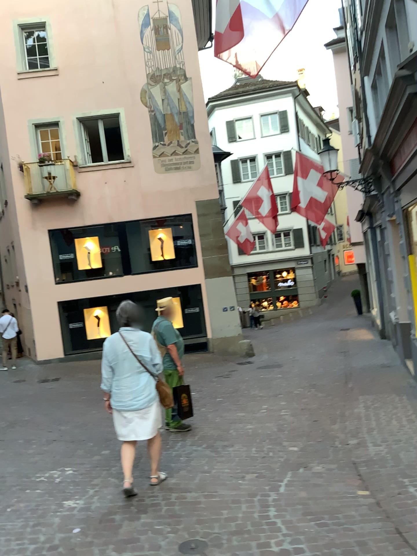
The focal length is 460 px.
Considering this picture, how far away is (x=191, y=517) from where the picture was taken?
3.35 metres

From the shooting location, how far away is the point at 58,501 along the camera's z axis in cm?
380

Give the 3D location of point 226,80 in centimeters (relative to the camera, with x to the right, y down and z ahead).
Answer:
(19, -196, 475)

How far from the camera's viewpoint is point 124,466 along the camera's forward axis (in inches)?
153

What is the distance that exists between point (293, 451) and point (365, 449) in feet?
2.25

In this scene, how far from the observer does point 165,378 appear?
4.20 meters

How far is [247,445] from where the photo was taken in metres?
4.84

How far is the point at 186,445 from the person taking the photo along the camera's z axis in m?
4.88

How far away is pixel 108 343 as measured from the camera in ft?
13.0

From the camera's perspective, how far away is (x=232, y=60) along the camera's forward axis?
4453 millimetres

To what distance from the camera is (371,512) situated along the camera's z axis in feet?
10.5

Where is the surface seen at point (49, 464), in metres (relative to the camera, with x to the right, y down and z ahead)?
(-1.60, 1.96, 4.71)

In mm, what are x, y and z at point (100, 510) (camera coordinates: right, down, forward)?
(-831, 1842, 3580)

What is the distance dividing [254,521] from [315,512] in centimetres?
44
